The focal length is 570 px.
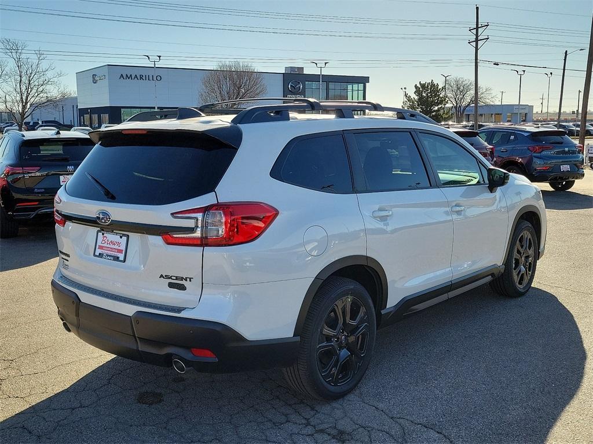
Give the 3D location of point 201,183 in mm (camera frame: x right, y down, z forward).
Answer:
(-516, -209, 3076)

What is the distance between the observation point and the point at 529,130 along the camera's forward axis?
14594 mm

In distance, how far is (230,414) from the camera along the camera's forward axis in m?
3.46

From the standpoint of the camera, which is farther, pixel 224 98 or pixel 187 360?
pixel 224 98

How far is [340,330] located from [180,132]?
1568 mm

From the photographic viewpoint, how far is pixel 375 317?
3842 mm

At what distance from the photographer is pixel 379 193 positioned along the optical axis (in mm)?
3871

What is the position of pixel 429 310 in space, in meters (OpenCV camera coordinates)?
(1.28, 0.85, 5.46)

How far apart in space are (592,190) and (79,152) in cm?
1297

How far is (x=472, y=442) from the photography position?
3.13 meters

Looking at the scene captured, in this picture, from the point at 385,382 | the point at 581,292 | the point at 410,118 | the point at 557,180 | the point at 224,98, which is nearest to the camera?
the point at 385,382

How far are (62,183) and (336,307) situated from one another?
6.59 metres

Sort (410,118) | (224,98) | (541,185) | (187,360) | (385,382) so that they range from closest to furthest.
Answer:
1. (187,360)
2. (385,382)
3. (410,118)
4. (541,185)
5. (224,98)

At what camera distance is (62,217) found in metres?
3.69

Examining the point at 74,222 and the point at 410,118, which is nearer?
the point at 74,222

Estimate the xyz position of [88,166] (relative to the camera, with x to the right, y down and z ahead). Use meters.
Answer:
(-1.37, -0.37, 3.73)

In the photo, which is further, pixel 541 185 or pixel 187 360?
pixel 541 185

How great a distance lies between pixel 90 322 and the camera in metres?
3.38

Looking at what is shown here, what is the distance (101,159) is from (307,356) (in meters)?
1.82

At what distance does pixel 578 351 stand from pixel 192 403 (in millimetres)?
2924

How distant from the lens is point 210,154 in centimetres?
319

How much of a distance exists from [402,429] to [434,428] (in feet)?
0.61

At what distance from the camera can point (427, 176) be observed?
14.5 feet
